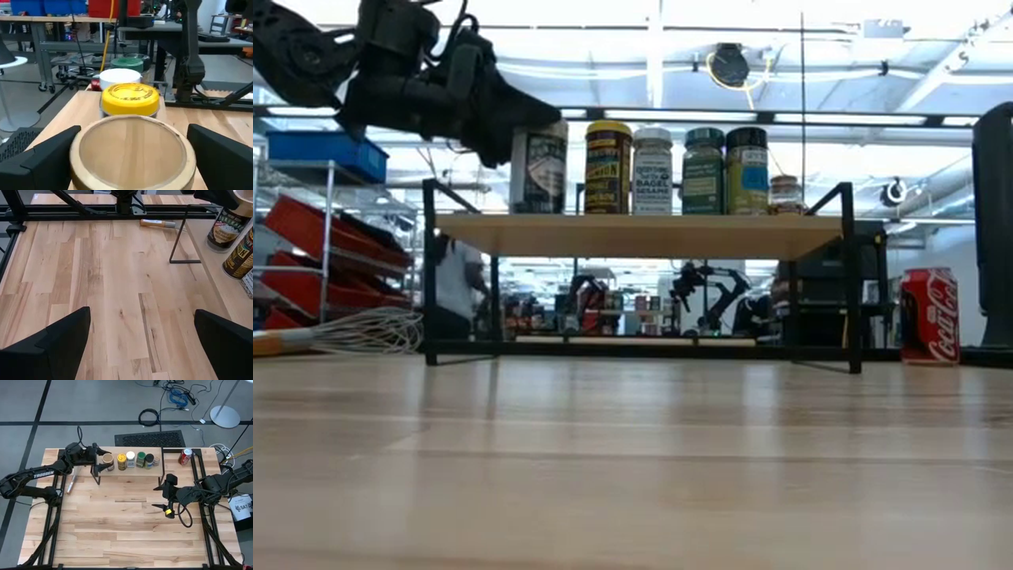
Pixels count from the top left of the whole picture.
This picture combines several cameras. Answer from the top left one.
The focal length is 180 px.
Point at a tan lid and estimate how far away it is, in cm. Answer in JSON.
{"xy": [130, 146], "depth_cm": 9.0}
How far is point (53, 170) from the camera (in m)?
0.07
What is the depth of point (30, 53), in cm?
296.1
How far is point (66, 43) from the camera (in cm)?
225.5
